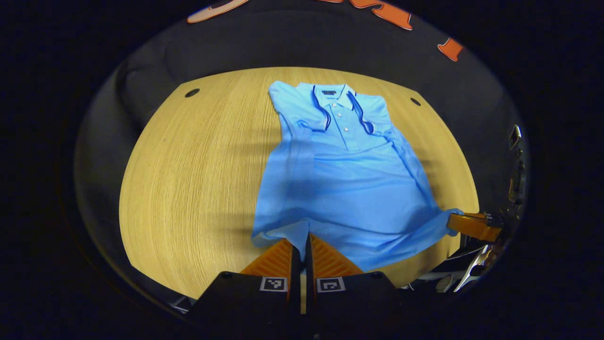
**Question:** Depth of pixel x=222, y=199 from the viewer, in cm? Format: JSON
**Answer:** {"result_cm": 20.5}

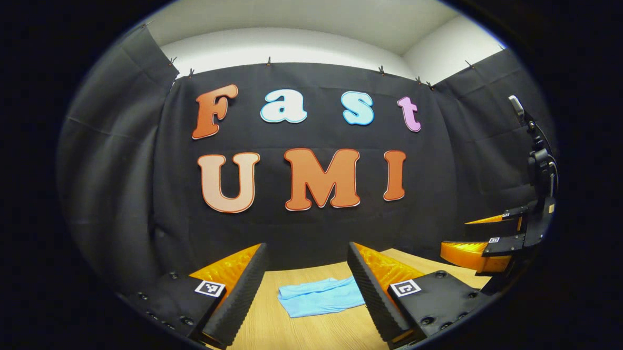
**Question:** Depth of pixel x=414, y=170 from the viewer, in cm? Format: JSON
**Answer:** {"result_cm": 96.1}

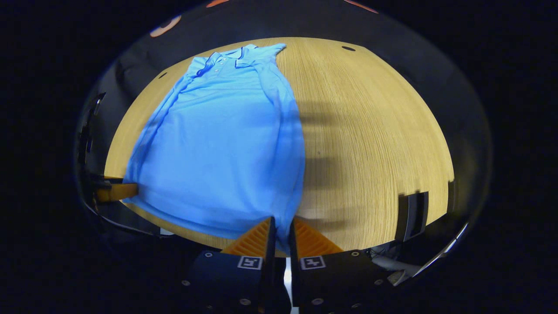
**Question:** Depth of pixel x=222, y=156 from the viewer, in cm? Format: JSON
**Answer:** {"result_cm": 15.8}

